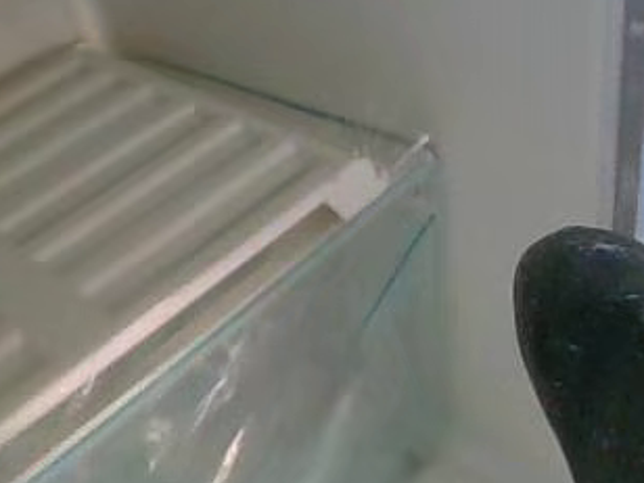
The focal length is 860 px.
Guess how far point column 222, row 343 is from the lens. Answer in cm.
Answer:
35.3 centimetres or so.
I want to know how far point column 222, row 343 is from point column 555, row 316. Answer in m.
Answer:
Around 0.266 metres, point to point.
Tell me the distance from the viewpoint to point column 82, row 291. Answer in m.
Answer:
Around 0.367 metres.
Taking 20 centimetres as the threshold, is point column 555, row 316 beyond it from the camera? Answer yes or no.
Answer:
no
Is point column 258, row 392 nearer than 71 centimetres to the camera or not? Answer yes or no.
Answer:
yes
